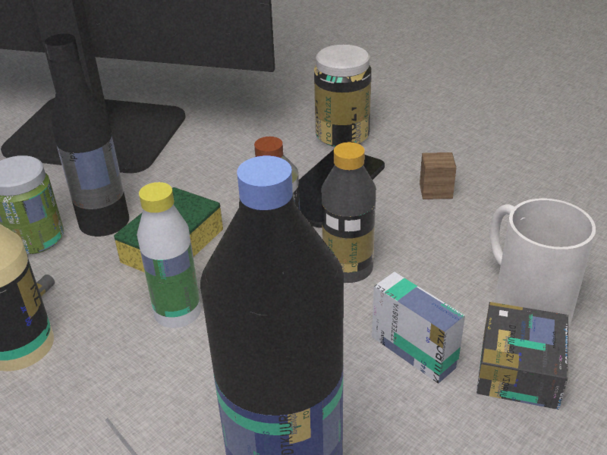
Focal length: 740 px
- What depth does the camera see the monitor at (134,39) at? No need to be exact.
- Approx. 37 inches
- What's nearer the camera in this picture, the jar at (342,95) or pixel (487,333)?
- Pixel (487,333)
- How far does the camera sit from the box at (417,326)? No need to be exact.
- Approx. 26 inches
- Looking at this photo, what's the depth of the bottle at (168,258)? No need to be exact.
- Approx. 27 inches
